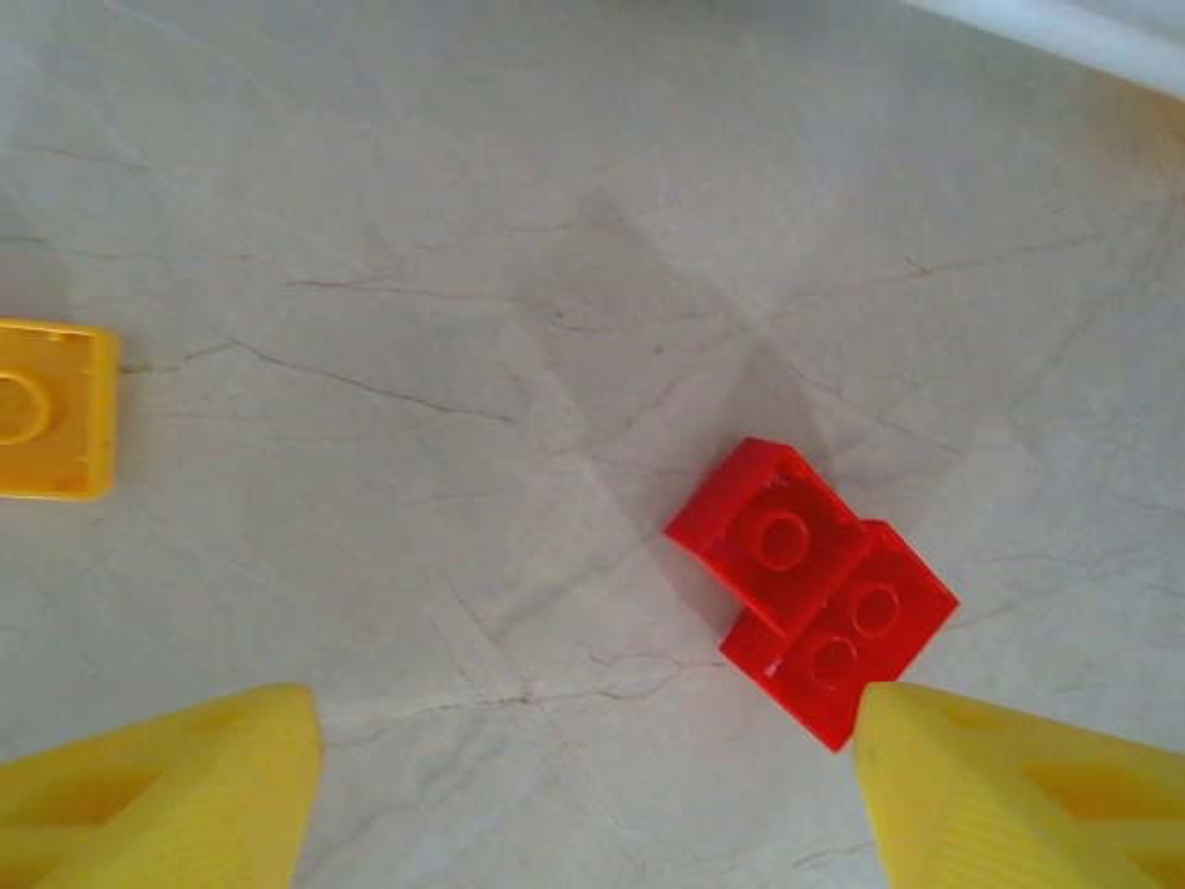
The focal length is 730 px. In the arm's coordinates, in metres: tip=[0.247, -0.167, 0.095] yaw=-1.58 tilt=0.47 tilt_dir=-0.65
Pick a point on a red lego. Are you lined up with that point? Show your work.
Red lego: pixel (815, 593)
Where the gripper would land: (486, 574)
Gap right in the image ≈ 0.070 m
Gap up in the image ≈ -0.004 m
Image right, in the arm's axes = (cos(yaw), sin(yaw)) = (cos(-1.58), sin(-1.58)) = (-0.009, -1.000)
Image up, in the arm's axes = (-sin(yaw), cos(yaw)) = (1.000, -0.009)
Move = gap right × image right + gap up × image up = 0.070 × (-0.009, -1.000) + (-0.004) × (1.000, -0.009) = (-0.005, -0.070) m
Target = tip + move = (0.247, -0.167) + (-0.005, -0.070) = (0.242, -0.237) m
Length of the move = √((-0.005)² + (-0.070)²) = 0.070 m
Lined up (within 0.02 m)? 0.070 ≥ 0.02, so no
